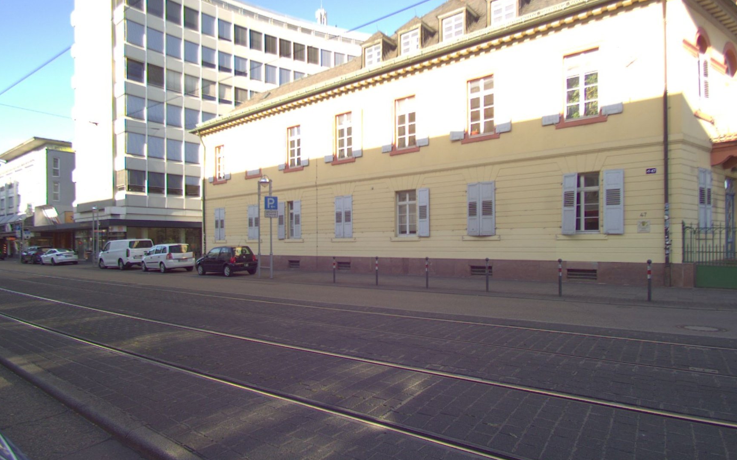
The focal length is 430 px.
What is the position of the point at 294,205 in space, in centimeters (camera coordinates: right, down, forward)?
(-402, -130, 2305)

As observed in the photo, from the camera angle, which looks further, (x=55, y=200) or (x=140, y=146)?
(x=55, y=200)

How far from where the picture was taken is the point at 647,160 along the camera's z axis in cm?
1369

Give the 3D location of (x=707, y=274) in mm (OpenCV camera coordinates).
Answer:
(9810, 1269, 12835)

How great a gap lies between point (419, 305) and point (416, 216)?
331 inches

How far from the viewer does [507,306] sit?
401 inches

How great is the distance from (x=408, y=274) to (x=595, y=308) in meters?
9.36

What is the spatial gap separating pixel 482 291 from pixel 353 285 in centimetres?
469

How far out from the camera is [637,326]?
7507 millimetres

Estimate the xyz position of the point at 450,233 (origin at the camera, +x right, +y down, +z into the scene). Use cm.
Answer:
(334, 15, 1756)

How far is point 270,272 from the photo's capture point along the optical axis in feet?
73.0

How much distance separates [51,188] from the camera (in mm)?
48650

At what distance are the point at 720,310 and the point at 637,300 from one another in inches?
64.0

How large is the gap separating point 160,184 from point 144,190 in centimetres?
539

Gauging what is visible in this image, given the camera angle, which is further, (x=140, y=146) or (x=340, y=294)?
(x=140, y=146)

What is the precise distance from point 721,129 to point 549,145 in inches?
219

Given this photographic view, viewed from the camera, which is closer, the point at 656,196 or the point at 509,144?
the point at 656,196

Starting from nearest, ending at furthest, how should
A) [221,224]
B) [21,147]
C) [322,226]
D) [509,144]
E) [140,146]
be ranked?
1. [509,144]
2. [322,226]
3. [221,224]
4. [140,146]
5. [21,147]

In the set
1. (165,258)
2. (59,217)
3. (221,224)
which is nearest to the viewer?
(165,258)

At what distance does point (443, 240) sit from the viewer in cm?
1777

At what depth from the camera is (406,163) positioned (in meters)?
18.8

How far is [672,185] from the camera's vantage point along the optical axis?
13.3 m

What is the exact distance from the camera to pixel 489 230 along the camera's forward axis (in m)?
16.5
